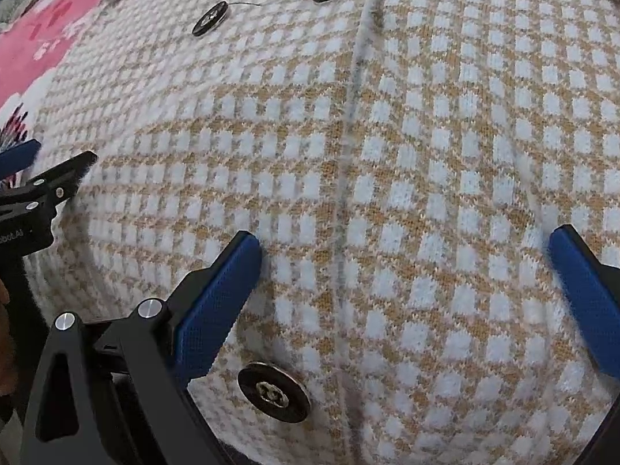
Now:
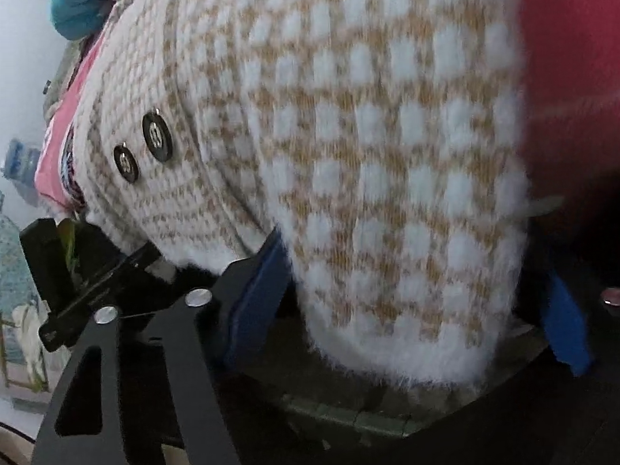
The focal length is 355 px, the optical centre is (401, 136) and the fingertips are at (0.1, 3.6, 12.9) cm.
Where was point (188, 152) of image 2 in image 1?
[337, 431]
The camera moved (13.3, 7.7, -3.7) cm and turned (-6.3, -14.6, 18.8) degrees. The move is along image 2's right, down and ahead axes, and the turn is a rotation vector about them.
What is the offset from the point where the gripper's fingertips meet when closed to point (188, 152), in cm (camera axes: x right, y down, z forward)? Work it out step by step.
Same point in image 1: (337, 431)
Lens distortion: too large to triangulate
Depth by eye ≈ 15.0 cm
Right of the camera ≈ -10.3 cm
Down from the camera ≈ 0.8 cm
Offset = (right, down, depth) - fingertips = (-10.3, 0.8, 15.0) - (0.1, 3.6, 12.9) = (-10.4, -2.8, 2.1) cm
Between the fingers? no
